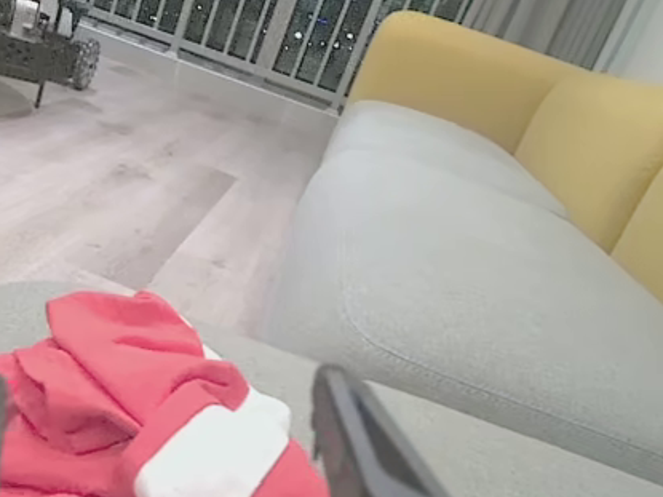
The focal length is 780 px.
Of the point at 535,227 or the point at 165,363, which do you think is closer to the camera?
the point at 165,363

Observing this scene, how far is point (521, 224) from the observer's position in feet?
4.657

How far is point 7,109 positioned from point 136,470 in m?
2.320

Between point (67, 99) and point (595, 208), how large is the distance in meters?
1.790

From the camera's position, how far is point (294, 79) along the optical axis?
414.3cm

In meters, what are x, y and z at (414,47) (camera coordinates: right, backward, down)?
(0.281, -3.019, -0.717)

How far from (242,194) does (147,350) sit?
2.107 metres

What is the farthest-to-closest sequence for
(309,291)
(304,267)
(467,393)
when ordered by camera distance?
(304,267), (309,291), (467,393)

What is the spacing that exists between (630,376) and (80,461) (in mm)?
670

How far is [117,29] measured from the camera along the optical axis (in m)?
4.136

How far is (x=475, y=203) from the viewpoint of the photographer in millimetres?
1437

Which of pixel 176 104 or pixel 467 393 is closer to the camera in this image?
pixel 467 393

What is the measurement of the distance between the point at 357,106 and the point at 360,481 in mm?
2788

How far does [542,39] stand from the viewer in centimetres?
382.8

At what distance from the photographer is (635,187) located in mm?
1873

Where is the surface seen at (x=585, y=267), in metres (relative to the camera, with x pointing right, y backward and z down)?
(0.372, -1.284, 0.033)

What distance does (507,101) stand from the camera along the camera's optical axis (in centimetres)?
298.4

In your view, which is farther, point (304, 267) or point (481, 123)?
point (481, 123)

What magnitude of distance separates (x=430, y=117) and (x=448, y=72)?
23.3 centimetres

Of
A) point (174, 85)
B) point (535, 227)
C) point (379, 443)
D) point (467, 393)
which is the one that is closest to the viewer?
point (379, 443)

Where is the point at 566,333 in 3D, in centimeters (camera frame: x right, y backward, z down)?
(23.8, -87.8, 9.0)

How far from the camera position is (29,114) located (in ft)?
7.872

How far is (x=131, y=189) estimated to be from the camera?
2058mm
